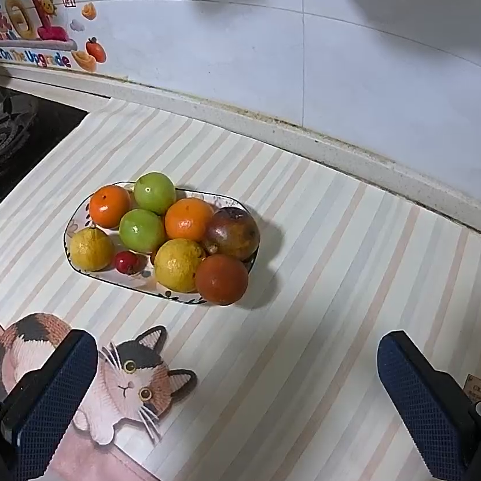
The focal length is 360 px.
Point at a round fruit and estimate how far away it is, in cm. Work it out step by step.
Pixel: (179, 259)
Opposite edges: (171, 289), (184, 239)
Span in pixels = √((184 - 171)² + (289 - 239)²) = 52 px
True span ≈ 5.8 cm
Depth = focal length × true span / span in pixels = 360 × 5.8 / 52 = 40.2 cm
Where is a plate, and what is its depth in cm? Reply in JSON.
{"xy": [143, 283], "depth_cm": 42.9}
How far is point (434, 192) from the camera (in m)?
0.435
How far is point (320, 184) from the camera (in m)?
0.503
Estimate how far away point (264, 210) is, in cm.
49.0
